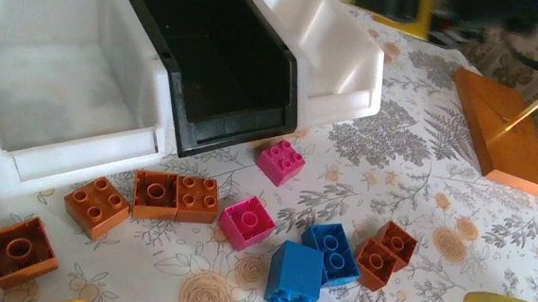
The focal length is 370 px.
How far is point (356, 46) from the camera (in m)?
0.409
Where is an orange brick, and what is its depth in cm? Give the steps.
Location: (18, 250)
Endpoints: (9, 227), (30, 279)
Apparent span = sqrt((30 - 9)^2 + (279 - 227)^2) = 56 px
True span ≈ 3.5 cm
Distance = focal length * true span / apparent span = 370 * 3.5 / 56 = 23.1 cm
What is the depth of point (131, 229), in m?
0.274
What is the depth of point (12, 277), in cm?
21.3
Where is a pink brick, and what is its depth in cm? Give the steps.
Location: (280, 161)
Endpoints: (266, 175), (294, 149)
Apparent span = sqrt((294 - 266)^2 + (175 - 149)^2) = 38 px
True span ≈ 3.6 cm
Distance = focal length * true span / apparent span = 370 * 3.6 / 38 = 35.1 cm
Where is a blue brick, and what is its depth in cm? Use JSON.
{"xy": [295, 269], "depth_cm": 26.7}
